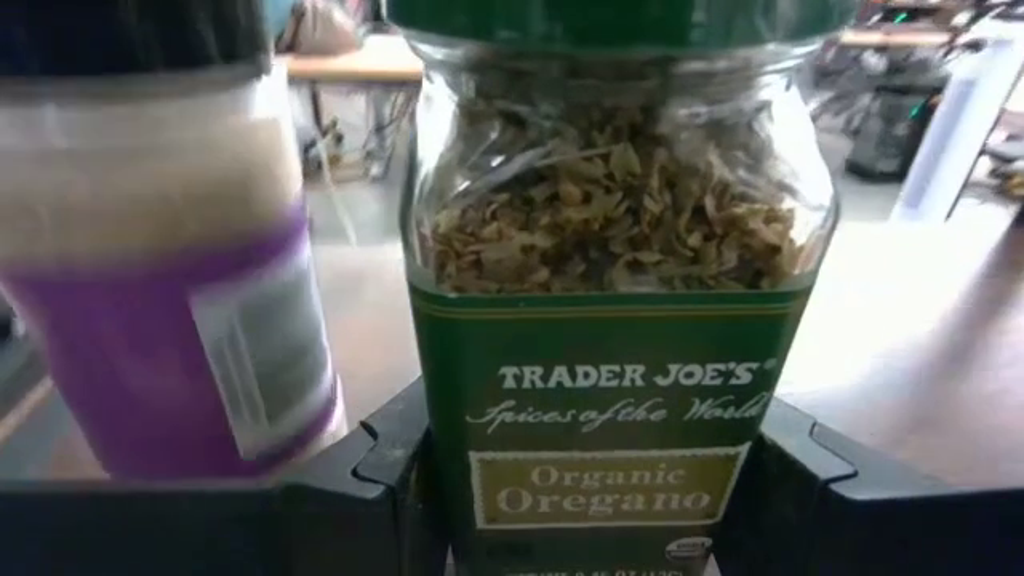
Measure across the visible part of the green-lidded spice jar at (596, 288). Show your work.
Real size ≈ 4.3 cm
Edges: (410, 288), (810, 288)
Apparent size = 810 - 410 = 400 px
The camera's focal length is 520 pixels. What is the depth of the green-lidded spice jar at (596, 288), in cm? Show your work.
Depth = focal length · real size / apparent size = 520 · 4.3 / 400 = 5.6 cm
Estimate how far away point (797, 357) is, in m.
0.18
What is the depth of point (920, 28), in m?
2.63
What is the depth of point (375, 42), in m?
1.78
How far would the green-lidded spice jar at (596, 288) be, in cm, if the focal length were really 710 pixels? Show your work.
Depth = focal length · real size / apparent size = 710 · 4.3 / 400 = 7.6 cm
